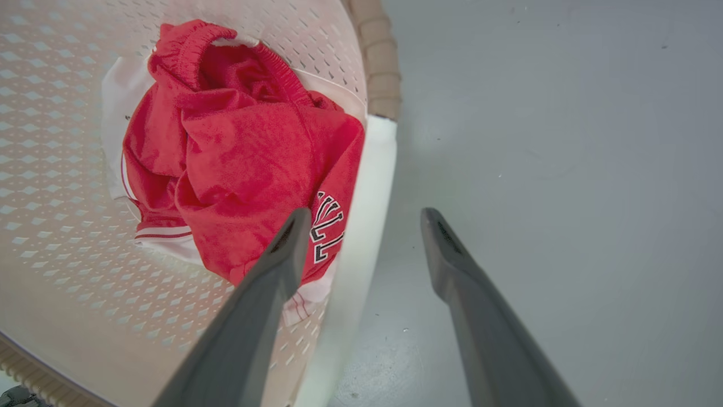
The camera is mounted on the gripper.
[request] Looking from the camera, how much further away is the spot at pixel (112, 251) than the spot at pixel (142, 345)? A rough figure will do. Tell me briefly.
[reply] Depth-wise, the spot at pixel (112, 251) exceeds the spot at pixel (142, 345) by 6 cm.
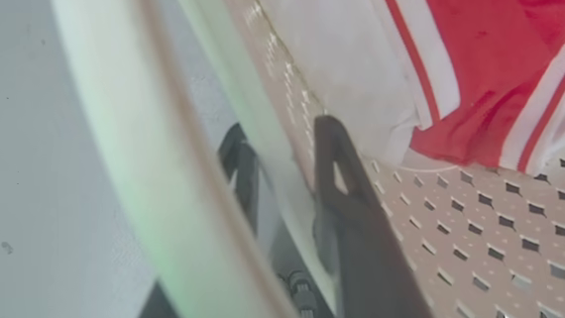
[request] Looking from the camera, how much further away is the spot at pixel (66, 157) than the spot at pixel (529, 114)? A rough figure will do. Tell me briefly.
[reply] Depth-wise, the spot at pixel (66, 157) exceeds the spot at pixel (529, 114) by 26 cm.
